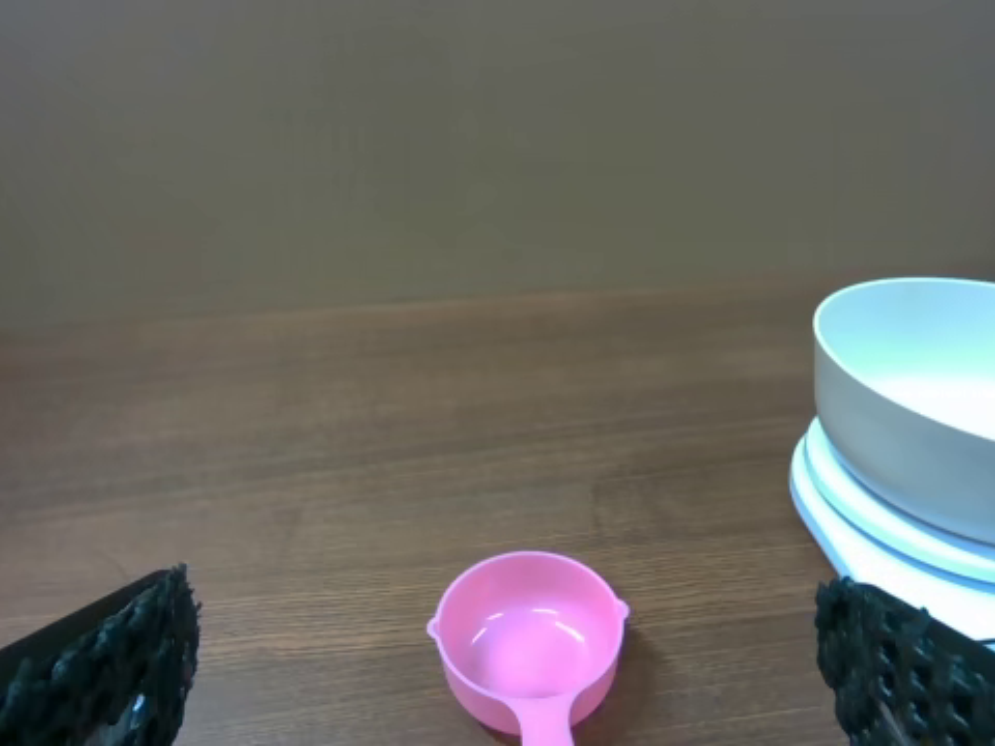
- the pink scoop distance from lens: 289 millimeters
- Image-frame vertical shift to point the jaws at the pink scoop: down
